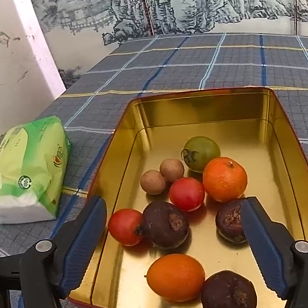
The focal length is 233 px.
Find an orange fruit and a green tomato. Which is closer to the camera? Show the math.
Orange fruit: pixel (176, 277), depth ≈ 13.3 cm
Green tomato: pixel (201, 152), depth ≈ 22.1 cm
Depths: 13.3 < 22.1
Closer to the camera: orange fruit
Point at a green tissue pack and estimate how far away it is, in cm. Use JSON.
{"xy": [27, 169], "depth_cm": 21.7}
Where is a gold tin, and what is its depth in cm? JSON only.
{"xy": [293, 145], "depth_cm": 19.4}
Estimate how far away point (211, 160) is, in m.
0.221
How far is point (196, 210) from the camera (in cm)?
20.7
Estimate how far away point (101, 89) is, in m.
0.449
